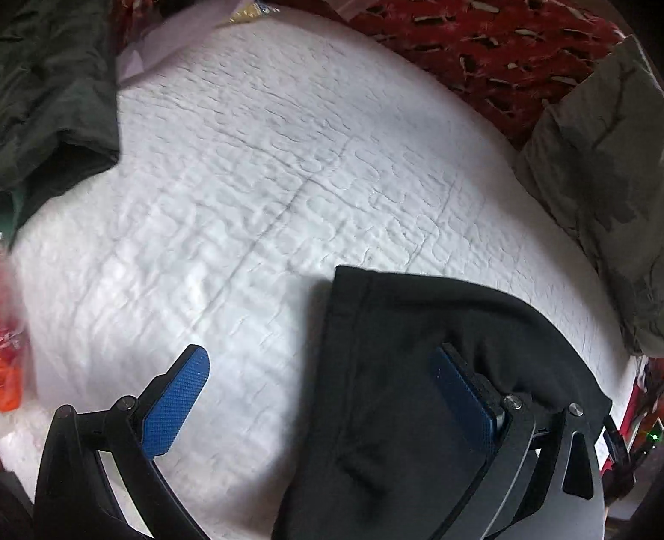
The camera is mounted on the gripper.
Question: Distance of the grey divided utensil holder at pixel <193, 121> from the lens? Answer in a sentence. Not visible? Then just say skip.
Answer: skip

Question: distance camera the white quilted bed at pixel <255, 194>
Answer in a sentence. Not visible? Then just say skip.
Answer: The depth is 17.9cm.

